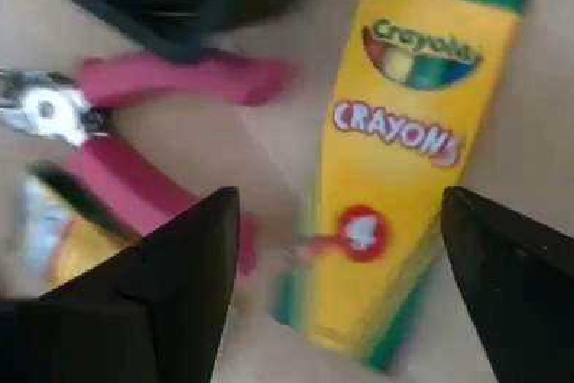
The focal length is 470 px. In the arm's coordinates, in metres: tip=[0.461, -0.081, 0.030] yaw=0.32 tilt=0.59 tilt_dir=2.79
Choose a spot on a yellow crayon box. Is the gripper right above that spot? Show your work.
Yellow crayon box: pixel (408, 168)
Spot straight below the gripper: (369, 193)
Gap right in the image ~ 0.011 m
Gap up in the image ~ 0.007 m
Image right, in the arm's axes = (cos(yaw), sin(yaw)) = (cos(0.32), sin(0.32)) = (0.949, 0.315)
Image up, in the arm's axes = (-sin(yaw), cos(yaw)) = (-0.315, 0.949)
Move = gap right * image right + gap up * image up = 0.011 * (0.949, 0.315) + 0.007 * (-0.315, 0.949) = (0.008, 0.010) m
Target = tip + move = (0.461, -0.081) + (0.008, 0.010) = (0.469, -0.071) m
Distance to move = sqrt(0.008**2 + 0.010**2) = 0.013 m
Lined up (within 0.02 m)? 0.013 < 0.02, so yes
